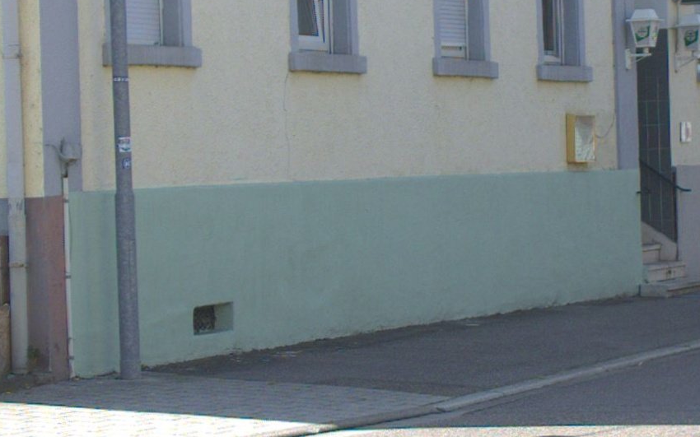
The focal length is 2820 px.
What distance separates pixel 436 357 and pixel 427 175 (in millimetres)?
3133

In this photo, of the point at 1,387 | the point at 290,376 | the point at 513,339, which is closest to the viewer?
the point at 1,387

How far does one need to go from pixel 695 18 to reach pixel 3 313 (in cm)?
1293

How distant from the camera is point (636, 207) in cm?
2767

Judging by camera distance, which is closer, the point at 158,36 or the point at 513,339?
the point at 158,36

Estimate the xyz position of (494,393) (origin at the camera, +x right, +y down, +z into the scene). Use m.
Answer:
(0.93, 1.12, 18.24)

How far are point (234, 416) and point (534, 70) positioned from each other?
9361 millimetres

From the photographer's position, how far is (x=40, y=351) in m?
18.5

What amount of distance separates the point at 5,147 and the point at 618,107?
32.9ft

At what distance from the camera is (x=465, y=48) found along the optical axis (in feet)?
80.5

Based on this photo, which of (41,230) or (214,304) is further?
(214,304)

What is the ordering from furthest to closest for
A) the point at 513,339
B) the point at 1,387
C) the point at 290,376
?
the point at 513,339 > the point at 290,376 > the point at 1,387

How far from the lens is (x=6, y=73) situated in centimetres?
1870

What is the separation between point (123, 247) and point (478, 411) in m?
3.03

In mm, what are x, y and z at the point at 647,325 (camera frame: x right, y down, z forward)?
(2524, 900, 23962)

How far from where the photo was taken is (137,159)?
19321 millimetres

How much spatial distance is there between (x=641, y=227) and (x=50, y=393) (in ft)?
36.1

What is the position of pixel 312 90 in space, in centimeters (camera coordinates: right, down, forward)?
(-29, -98, 2172)

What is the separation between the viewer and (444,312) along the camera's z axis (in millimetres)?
23679

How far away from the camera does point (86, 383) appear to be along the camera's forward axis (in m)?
18.4

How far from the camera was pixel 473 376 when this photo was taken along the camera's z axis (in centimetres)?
1930

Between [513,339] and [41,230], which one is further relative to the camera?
[513,339]

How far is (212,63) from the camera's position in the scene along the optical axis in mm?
20205
